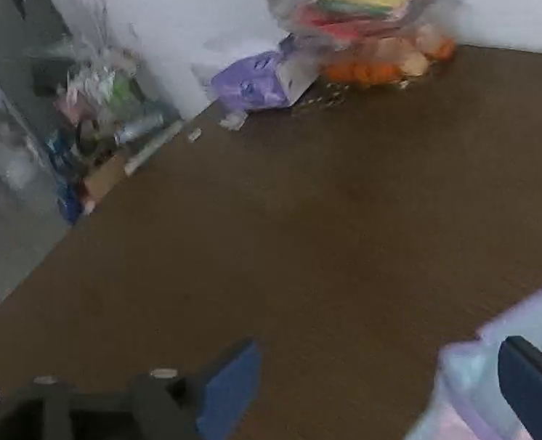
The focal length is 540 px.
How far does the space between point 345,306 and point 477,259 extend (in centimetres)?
12.4

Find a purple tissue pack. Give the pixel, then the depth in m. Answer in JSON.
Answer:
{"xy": [251, 81], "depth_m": 0.801}

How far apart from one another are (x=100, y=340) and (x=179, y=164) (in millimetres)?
327

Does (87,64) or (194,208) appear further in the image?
(87,64)

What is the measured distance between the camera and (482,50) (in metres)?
0.677

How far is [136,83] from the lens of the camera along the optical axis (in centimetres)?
218.6

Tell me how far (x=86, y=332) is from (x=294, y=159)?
34.6 cm

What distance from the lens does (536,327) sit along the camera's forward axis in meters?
0.357

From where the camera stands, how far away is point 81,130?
284.9cm

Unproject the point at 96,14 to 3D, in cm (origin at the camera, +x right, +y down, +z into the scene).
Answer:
(-81.3, -89.5, 222.0)

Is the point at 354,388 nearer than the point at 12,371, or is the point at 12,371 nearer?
the point at 354,388

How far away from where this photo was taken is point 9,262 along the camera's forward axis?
3131 mm

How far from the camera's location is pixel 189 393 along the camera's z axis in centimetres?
9.6

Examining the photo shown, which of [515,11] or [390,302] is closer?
[390,302]

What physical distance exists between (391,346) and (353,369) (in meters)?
0.037

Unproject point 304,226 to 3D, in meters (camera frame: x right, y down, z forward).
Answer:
(0.036, 0.007, 0.586)

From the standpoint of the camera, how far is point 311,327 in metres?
0.478

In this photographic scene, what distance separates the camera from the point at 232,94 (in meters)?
0.837
